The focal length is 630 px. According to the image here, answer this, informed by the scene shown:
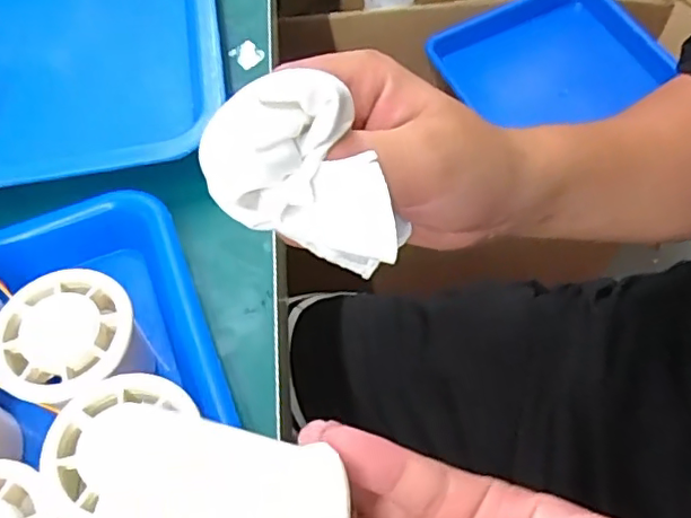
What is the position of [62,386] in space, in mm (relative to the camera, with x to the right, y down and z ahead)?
(-111, 49, 253)

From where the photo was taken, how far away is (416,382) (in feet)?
1.608

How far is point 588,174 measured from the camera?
0.281 metres

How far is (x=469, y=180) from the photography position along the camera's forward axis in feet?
0.751

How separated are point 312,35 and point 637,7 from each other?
1.521 feet

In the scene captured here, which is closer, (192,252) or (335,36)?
(192,252)

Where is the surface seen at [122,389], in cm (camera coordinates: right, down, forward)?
(-8.8, 5.1, 25.4)

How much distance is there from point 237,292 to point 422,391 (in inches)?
8.15

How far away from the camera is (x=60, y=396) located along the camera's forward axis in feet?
0.831

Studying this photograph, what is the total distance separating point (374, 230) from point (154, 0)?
1.148ft

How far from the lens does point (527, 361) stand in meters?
0.463

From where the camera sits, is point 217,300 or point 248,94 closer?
point 248,94

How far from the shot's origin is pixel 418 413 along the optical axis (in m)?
0.480

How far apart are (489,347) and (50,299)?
0.317m

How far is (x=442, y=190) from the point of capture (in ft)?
0.734

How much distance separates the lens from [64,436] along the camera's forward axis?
24.3 centimetres

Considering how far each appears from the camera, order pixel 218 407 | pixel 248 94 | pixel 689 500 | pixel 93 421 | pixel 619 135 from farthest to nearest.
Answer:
pixel 689 500 → pixel 619 135 → pixel 218 407 → pixel 93 421 → pixel 248 94

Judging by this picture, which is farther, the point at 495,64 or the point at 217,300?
the point at 495,64

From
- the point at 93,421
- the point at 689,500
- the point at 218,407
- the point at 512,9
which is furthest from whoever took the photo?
the point at 512,9

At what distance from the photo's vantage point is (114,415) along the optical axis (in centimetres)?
24.5

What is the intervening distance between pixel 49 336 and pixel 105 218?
0.284 ft

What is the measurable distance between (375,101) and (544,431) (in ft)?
0.966

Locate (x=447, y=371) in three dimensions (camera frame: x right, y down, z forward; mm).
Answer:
(77, 83, 485)
